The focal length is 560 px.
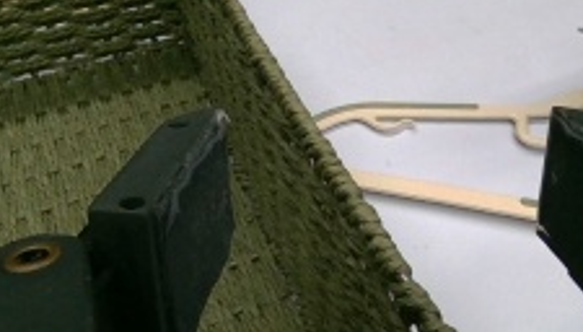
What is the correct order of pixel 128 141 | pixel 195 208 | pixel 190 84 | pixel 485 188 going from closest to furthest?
1. pixel 195 208
2. pixel 485 188
3. pixel 128 141
4. pixel 190 84

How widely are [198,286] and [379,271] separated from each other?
66 mm

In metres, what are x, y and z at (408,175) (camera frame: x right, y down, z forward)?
(0.066, 0.005, 0.313)

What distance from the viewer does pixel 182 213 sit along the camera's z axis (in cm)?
8.2

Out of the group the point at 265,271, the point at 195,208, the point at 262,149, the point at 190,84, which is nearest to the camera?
the point at 195,208

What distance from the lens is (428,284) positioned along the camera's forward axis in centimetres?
26.6

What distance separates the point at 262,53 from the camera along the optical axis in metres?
0.201

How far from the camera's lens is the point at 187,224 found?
0.085 metres

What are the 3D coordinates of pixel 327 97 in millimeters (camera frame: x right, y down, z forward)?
(24, -44, 362)

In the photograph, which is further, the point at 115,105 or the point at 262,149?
the point at 115,105

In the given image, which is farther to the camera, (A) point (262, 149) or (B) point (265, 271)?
(B) point (265, 271)

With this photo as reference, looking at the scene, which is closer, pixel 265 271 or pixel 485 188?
pixel 265 271

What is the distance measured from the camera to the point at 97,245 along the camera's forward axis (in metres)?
0.077

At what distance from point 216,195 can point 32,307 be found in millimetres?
36

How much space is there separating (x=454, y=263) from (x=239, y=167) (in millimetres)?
124

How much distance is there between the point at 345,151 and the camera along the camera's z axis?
0.327m

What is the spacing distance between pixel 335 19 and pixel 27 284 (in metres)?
0.378

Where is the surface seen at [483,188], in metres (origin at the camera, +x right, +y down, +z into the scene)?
(0.107, 0.012, 0.305)

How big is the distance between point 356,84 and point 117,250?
30.6 cm

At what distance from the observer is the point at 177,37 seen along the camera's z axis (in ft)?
1.281

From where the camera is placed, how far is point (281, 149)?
20.7 centimetres

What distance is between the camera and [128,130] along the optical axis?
34.4 centimetres

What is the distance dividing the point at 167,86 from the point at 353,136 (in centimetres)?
12.6
